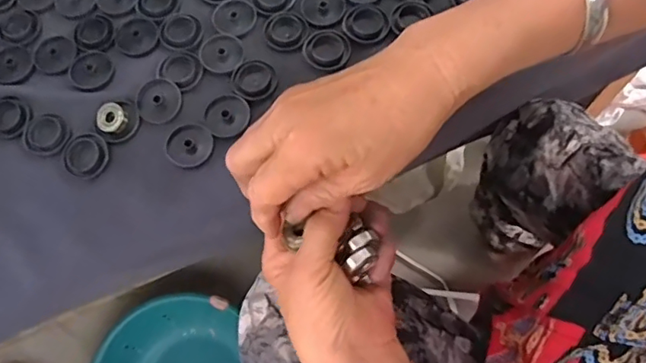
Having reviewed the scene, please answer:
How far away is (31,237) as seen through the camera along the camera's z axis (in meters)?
0.354

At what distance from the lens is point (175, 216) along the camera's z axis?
0.371 metres

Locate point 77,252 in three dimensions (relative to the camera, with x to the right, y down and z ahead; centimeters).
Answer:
(-16.7, 4.8, 35.3)

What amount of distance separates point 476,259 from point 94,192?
63.3 centimetres

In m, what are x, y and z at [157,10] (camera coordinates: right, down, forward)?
(-0.130, -0.134, 0.418)

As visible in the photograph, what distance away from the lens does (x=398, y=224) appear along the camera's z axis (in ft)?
2.833

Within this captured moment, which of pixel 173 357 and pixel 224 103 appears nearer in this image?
pixel 224 103

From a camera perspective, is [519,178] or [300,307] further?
[519,178]

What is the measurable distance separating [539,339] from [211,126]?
0.865 ft

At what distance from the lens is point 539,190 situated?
48.4 cm

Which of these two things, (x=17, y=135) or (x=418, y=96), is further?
(x=17, y=135)

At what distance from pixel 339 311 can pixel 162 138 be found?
182mm

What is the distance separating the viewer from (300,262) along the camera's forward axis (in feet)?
0.992

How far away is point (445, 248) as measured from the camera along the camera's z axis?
85.2 cm

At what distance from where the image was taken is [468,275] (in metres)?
0.831

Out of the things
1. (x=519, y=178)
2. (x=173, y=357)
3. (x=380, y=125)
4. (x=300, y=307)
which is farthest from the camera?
(x=173, y=357)

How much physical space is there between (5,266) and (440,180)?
0.590 metres

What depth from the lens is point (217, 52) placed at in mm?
403

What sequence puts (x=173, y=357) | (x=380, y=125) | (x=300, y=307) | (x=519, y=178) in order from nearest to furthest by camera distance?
(x=380, y=125)
(x=300, y=307)
(x=519, y=178)
(x=173, y=357)

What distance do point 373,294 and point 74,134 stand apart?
23.9 cm

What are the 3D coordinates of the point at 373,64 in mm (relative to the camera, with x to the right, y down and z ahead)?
(26, -60, 281)

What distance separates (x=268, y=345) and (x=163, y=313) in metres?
0.454

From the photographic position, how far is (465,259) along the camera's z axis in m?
0.843
